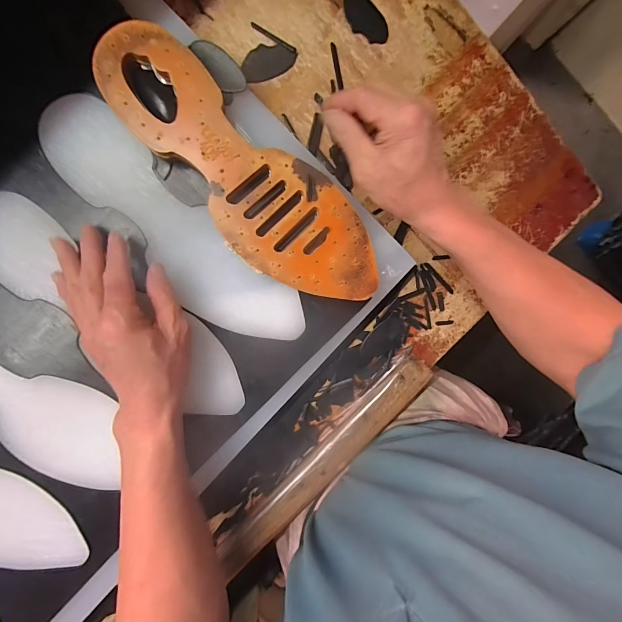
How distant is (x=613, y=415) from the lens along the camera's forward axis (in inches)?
9.46

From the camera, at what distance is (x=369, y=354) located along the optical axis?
37.4 cm

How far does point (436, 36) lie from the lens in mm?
346

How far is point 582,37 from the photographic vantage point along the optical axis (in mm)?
1139

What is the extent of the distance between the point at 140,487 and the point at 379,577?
19.4 cm

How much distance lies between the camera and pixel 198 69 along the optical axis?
28.1cm

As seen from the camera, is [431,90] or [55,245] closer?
[55,245]

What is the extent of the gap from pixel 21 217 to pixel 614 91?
5.805ft

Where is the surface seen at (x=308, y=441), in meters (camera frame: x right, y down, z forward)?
(-0.003, 0.150, 0.387)

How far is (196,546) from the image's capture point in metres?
0.288

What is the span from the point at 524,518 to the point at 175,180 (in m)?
0.366

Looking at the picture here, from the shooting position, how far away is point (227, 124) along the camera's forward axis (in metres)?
0.291

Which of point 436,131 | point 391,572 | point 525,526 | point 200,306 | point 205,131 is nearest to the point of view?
point 525,526

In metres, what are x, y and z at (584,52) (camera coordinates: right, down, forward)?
(0.955, -0.902, 1.170)

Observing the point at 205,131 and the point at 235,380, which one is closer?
the point at 205,131

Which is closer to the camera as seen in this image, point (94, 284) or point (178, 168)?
point (94, 284)

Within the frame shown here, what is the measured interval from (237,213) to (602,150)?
1.660 meters

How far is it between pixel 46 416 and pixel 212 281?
0.208 metres

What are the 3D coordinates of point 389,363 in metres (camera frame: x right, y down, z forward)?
(0.089, 0.059, 0.379)

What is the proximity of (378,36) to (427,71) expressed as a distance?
6.1cm

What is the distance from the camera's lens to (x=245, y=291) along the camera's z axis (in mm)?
329

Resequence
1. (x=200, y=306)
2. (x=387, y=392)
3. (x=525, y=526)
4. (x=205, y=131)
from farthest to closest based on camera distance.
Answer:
1. (x=387, y=392)
2. (x=200, y=306)
3. (x=205, y=131)
4. (x=525, y=526)

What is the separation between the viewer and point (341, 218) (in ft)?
1.006
